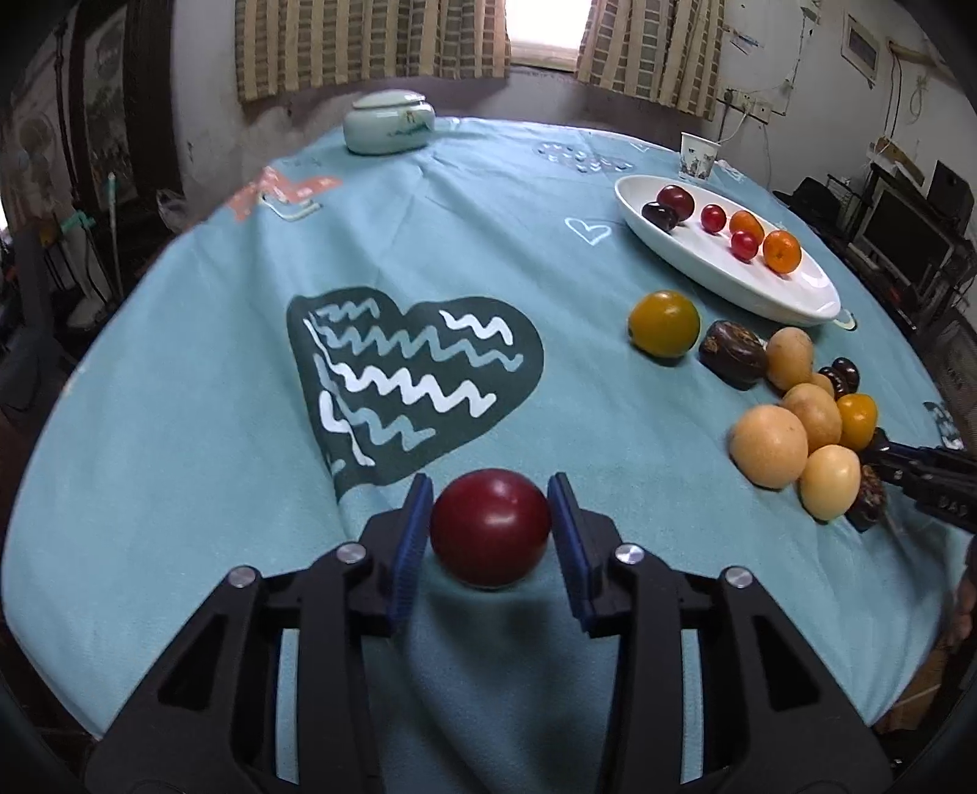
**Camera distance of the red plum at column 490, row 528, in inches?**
about 4.0 inches

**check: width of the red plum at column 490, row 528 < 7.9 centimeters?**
yes

